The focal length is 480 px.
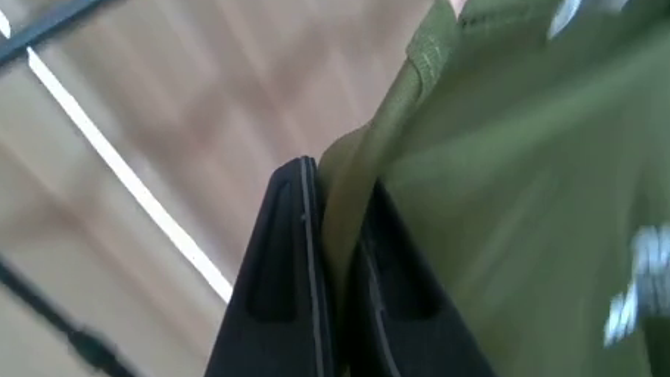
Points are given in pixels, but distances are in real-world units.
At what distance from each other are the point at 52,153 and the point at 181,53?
0.216 m

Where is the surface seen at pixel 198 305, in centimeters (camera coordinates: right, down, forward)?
(-24.4, 20.9, 83.0)

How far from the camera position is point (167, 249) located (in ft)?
2.450

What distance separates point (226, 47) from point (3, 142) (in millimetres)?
307

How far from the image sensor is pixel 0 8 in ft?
1.622

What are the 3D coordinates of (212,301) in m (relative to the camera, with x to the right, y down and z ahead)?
(-0.223, 0.205, 0.849)

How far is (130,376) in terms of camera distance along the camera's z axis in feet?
1.709

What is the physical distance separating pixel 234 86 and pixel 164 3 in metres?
0.143

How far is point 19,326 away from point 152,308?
0.201 m

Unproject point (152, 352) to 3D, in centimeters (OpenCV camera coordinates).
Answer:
(-33.3, 30.0, 83.7)

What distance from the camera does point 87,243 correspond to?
0.678 meters

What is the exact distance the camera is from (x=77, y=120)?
0.590m

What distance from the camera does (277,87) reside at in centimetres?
70.1

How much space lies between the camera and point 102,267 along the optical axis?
70.9 cm

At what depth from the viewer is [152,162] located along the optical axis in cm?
66.6

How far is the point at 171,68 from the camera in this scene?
24.19 inches

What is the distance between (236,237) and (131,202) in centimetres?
18.8

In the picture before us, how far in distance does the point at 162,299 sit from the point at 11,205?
11.37 inches
